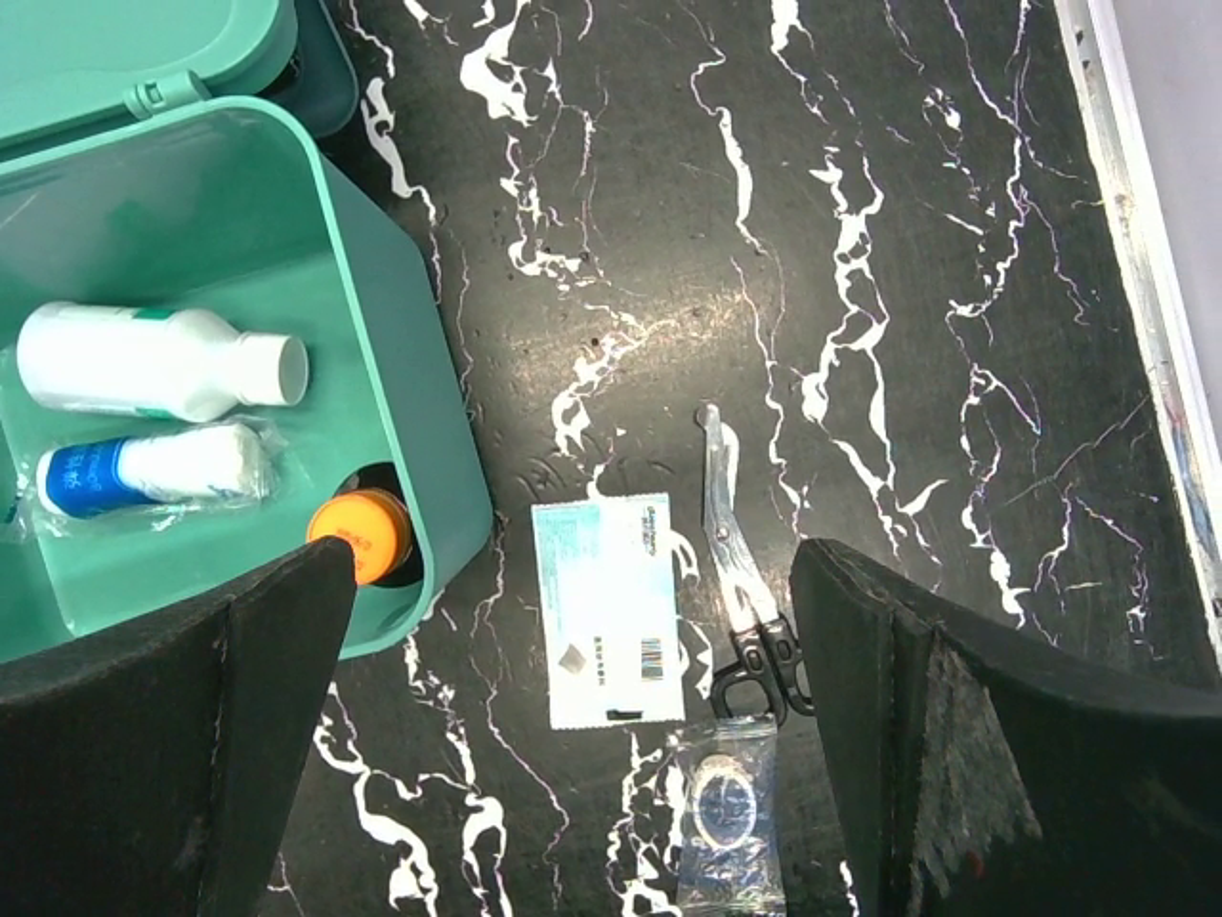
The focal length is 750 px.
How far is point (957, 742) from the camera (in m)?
0.08
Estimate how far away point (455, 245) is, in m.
0.33
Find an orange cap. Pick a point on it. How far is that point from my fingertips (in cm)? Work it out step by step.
Where the fingertips would meet: at (571, 550), depth: about 14.9 cm
Orange cap: at (371, 520), depth: about 23.0 cm
Forward = object depth - fingertip depth = 23.0 - 14.9 = 8.1 cm
Right of the fingertips: about -6.6 cm
Down from the fingertips: about 0.0 cm
Total distance = sqrt(forward^2 + right^2 + down^2) = sqrt(8.1^2 + (-6.6)^2 + 0.0^2) = 10.4 cm
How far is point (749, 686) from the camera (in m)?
0.33
